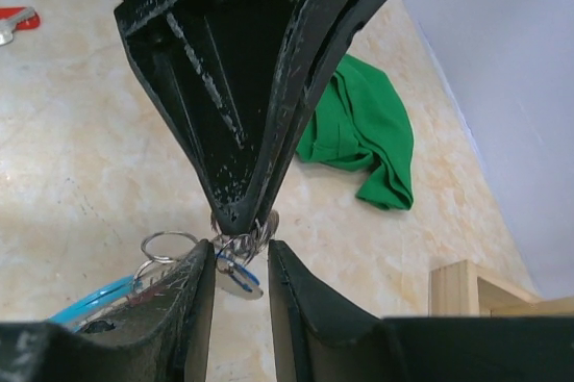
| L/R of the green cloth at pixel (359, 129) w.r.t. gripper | right |
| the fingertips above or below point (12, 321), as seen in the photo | above |
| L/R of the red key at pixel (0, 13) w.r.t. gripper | left |
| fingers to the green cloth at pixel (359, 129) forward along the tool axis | 27 cm |
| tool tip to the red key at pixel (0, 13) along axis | 27 cm |
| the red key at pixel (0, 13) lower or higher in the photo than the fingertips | higher |
